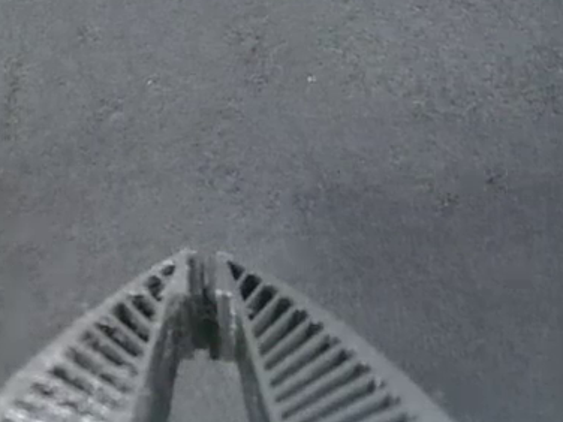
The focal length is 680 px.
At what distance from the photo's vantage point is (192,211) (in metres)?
0.20

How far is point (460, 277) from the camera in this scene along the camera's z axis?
0.18m

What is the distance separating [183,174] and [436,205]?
0.07 meters

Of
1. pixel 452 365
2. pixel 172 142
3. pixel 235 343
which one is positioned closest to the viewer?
pixel 235 343

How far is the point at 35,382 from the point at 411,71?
145mm

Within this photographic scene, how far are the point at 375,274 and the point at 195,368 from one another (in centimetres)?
5.5

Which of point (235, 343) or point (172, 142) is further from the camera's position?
point (172, 142)

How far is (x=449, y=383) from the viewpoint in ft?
0.59

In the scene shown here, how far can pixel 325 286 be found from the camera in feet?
0.61

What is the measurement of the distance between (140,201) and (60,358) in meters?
0.10

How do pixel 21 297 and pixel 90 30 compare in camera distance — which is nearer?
pixel 21 297

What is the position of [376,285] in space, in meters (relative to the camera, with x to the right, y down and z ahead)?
(0.026, 0.020, 0.186)

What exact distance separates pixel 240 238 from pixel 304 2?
0.255 feet

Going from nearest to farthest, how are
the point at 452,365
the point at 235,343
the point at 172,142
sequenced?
the point at 235,343 → the point at 452,365 → the point at 172,142

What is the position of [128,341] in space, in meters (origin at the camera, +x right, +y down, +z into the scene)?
(-0.024, 0.020, 0.105)

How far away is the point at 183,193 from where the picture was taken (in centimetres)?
19.7

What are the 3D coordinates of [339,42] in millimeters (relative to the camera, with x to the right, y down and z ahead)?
(18, -51, 206)

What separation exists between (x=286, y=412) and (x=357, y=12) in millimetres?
147

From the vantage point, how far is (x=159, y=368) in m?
0.10

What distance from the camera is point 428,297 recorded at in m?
0.18

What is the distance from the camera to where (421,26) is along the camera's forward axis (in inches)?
8.07

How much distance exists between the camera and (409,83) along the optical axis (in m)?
0.20
